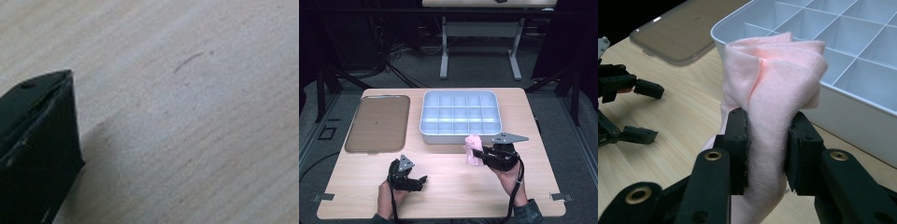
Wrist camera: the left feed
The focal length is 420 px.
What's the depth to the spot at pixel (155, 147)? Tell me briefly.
Roughly 104 millimeters.

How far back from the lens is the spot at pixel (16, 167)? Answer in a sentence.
Its depth is about 70 millimeters.

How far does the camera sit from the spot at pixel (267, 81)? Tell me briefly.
Roughly 107 millimeters.

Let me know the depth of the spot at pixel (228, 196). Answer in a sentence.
Its depth is about 97 millimeters.

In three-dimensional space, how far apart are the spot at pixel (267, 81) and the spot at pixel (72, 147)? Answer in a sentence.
They're about 51 millimeters apart.

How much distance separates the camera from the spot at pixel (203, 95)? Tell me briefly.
About 108 millimeters from the camera.

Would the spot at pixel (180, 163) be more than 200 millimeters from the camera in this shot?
No.

